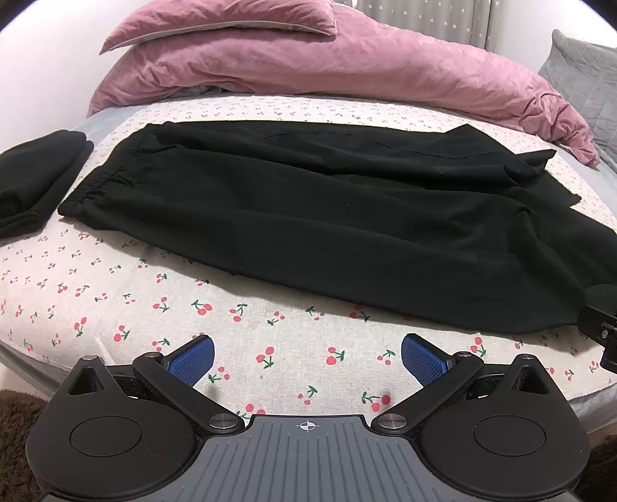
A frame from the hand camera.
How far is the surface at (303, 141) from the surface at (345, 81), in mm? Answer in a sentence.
The segment joining the surface at (303, 141) and the surface at (345, 81) has a length of 325mm.
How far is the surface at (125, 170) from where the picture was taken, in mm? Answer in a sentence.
The distance from the camera to the surface at (125, 170) comes out to 334mm.
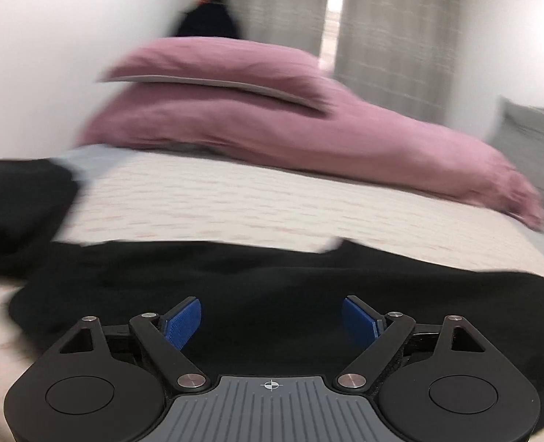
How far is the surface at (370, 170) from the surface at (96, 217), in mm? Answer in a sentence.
The segment joining the surface at (370, 170) and the surface at (96, 217) has a length of 618mm.
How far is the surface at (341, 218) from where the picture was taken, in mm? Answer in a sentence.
The distance from the camera to the surface at (341, 218) comes out to 472mm.
